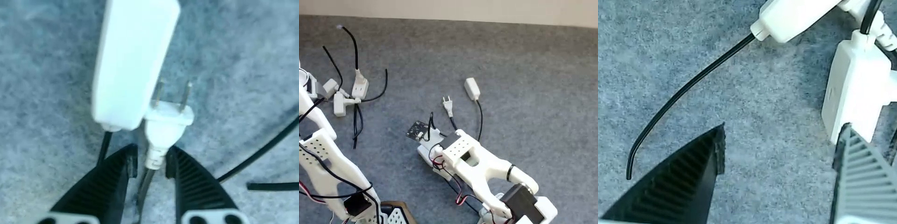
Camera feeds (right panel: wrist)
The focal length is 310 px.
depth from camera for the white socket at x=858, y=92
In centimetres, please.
14.9 cm
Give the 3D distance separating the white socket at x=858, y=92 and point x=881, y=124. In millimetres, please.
54 mm
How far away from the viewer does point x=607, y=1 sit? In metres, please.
0.181 m
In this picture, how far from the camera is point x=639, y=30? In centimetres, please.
18.5 cm
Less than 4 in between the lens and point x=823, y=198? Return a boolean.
False
